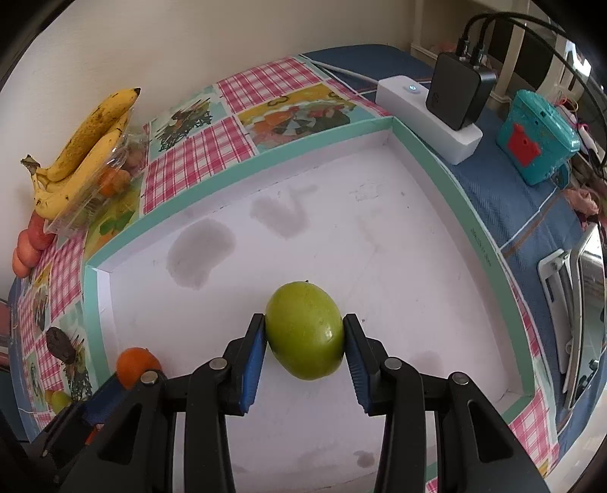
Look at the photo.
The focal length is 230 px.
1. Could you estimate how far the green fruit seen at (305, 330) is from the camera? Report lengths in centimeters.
9.8 cm
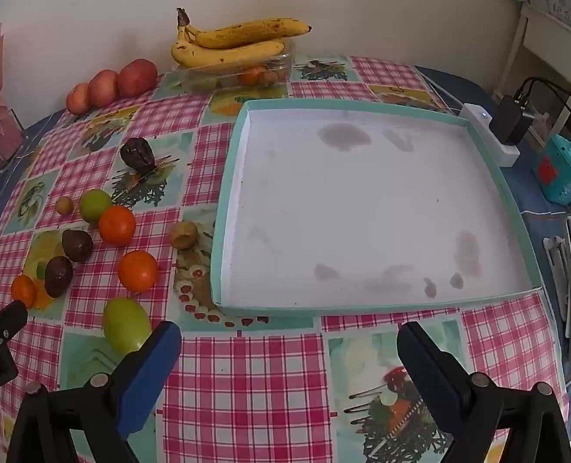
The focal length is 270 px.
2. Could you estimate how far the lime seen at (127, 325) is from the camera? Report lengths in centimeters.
15.5 cm
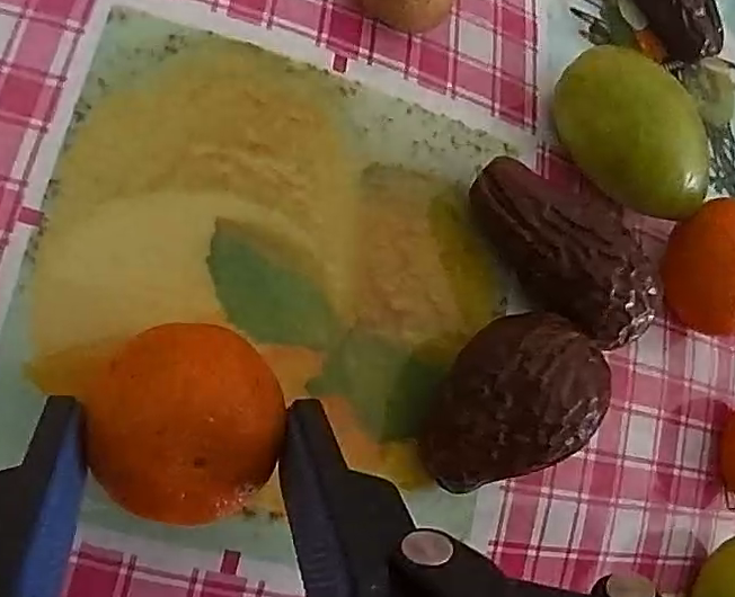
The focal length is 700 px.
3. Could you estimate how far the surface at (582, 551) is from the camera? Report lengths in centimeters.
17.0 cm
